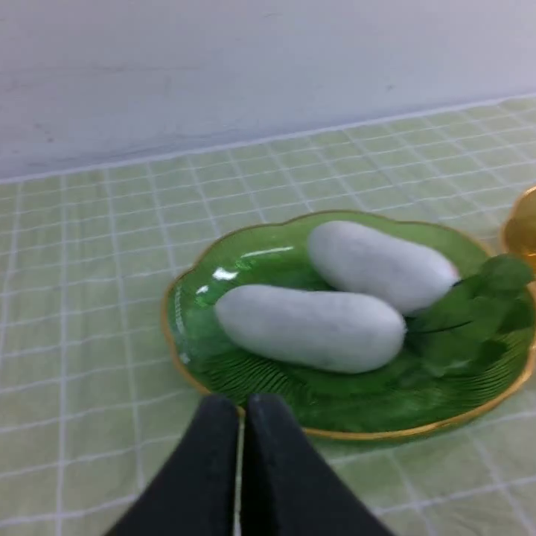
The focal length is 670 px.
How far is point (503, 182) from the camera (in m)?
0.657
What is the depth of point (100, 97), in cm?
76.2
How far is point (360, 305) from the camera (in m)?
0.424
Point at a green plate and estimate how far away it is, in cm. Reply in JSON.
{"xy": [363, 406], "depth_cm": 42.3}
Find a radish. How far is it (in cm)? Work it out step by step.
Location: (333, 332)
Opposite edges: (216, 316), (402, 340)
Size in pixels = √((402 − 216)² + (340 − 316)²) = 188 px
Real size ≈ 12.3 cm
Depth = focal length × real size ÷ size in pixels = 670 × 12.3 ÷ 188 = 43.8 cm
